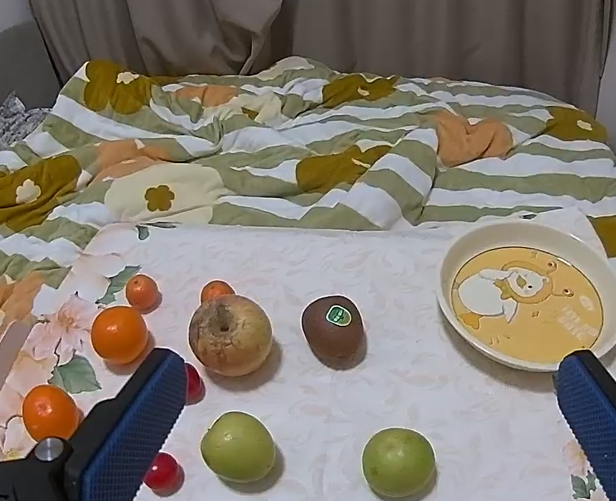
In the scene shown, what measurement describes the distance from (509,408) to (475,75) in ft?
4.578

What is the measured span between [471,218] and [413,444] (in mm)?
604

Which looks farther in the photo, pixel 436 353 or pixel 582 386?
pixel 436 353

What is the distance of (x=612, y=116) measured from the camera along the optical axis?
3.652 feet

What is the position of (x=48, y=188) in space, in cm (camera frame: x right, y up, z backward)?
(-69.2, 15.1, -100.6)

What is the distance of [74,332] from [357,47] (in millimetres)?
1391

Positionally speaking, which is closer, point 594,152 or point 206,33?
point 594,152

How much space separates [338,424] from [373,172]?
1.872ft

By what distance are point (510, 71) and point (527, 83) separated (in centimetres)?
9.2

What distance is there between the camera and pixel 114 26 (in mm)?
1407

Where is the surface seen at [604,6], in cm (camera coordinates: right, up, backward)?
(92.4, 78.4, -100.4)

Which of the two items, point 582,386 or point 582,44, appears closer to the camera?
point 582,386

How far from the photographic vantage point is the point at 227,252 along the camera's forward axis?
0.519m

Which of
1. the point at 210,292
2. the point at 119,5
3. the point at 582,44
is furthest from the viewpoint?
the point at 119,5

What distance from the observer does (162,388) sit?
100 millimetres

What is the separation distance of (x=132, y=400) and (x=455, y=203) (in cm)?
84.8

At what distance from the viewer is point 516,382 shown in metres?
0.347

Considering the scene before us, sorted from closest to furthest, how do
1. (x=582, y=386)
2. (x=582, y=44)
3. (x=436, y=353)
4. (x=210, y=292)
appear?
(x=582, y=386) < (x=436, y=353) < (x=210, y=292) < (x=582, y=44)

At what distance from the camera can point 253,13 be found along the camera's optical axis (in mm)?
1273

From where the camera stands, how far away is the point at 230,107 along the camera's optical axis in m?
1.153

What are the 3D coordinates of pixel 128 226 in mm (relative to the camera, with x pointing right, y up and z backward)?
(-254, 31, -582)

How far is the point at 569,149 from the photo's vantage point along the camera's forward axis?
3.066 ft

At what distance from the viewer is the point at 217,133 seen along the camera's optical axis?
1.102 m
